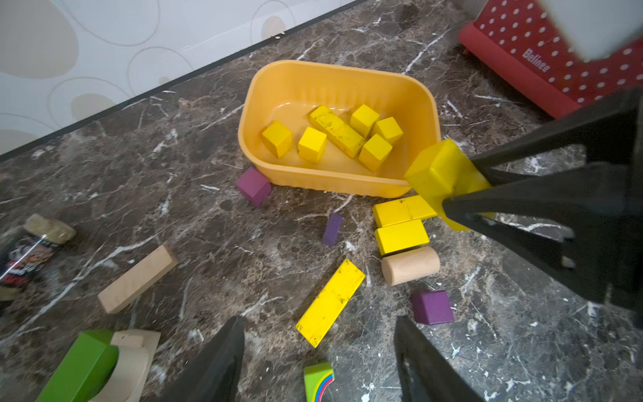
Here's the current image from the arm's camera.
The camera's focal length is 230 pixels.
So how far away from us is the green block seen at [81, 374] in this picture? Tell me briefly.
Roughly 201 millimeters from the viewpoint.
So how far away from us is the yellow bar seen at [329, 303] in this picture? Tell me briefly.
Roughly 249 millimeters from the viewpoint.
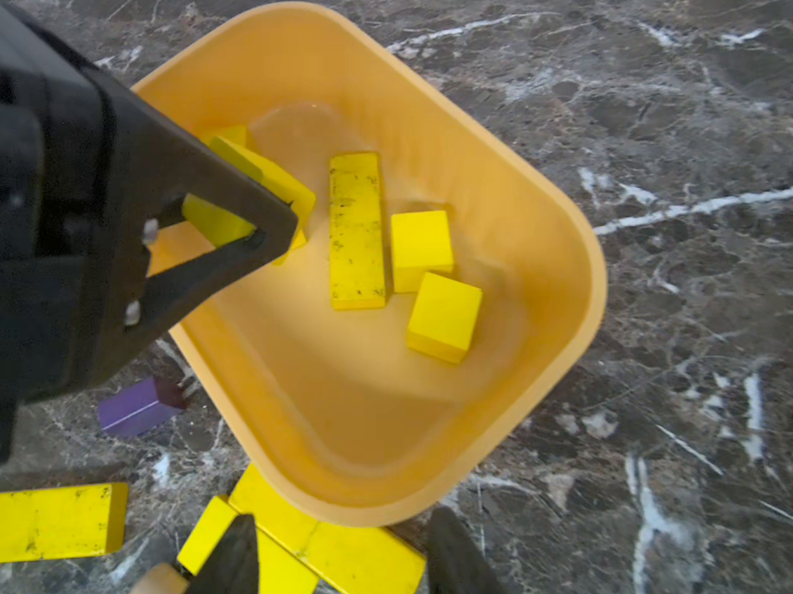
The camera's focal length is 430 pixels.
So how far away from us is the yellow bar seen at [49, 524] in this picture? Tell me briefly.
Roughly 207 millimeters from the viewpoint.
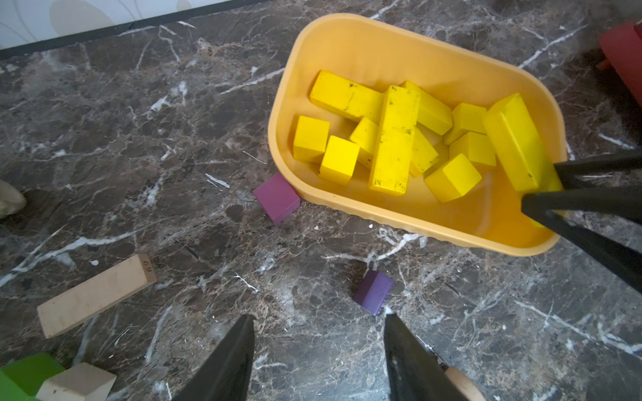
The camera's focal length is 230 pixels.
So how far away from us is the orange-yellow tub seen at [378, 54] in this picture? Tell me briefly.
Roughly 222 millimeters from the viewpoint.
